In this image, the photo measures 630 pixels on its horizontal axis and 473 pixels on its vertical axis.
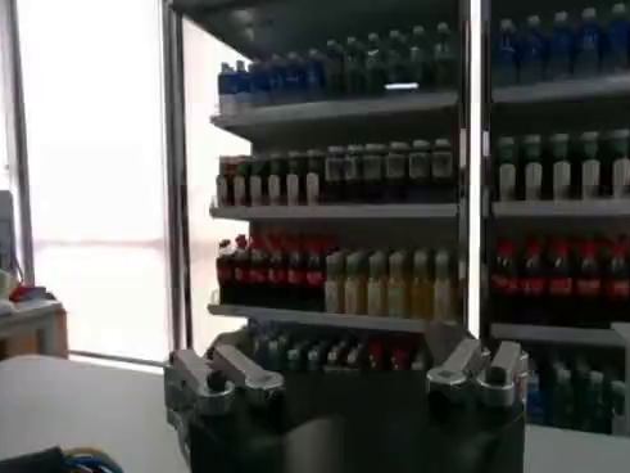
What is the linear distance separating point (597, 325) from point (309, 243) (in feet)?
2.986

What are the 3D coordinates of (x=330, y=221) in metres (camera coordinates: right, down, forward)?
(0.066, -0.060, 1.766)

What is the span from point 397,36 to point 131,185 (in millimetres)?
1826

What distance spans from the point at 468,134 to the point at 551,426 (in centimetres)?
86.2

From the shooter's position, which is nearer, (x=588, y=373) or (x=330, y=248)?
(x=588, y=373)

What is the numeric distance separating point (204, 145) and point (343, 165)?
1196 millimetres

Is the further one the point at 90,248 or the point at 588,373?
the point at 90,248

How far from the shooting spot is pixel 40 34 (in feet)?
9.023

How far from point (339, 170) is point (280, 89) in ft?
1.260

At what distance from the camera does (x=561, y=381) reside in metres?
1.158

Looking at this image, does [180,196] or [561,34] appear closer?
[561,34]

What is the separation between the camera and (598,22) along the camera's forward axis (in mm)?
1175

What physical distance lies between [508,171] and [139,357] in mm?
2347

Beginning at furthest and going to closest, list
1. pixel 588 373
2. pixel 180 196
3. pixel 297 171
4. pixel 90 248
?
pixel 90 248 → pixel 180 196 → pixel 297 171 → pixel 588 373

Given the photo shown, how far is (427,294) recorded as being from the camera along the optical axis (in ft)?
4.310

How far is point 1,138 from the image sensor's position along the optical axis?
289.8 centimetres

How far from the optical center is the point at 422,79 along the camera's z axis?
4.459ft

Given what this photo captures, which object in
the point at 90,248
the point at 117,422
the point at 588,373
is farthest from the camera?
the point at 90,248

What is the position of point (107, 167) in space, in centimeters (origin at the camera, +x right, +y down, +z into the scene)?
(-125.6, -41.4, 262.1)

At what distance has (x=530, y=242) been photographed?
125.8 centimetres

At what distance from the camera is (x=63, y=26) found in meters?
2.674

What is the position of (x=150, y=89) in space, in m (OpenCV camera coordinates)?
(-0.932, -0.834, 2.463)

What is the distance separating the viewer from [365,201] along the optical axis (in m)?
1.448
